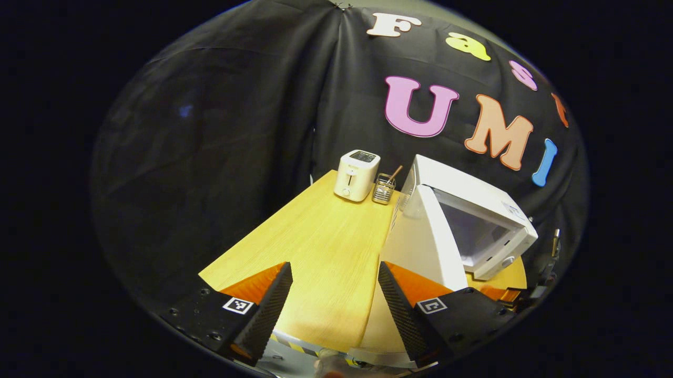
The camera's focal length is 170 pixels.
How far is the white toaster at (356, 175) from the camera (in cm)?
62.9
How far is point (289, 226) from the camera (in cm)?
45.2
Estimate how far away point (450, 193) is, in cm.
26.9
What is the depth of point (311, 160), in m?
0.90
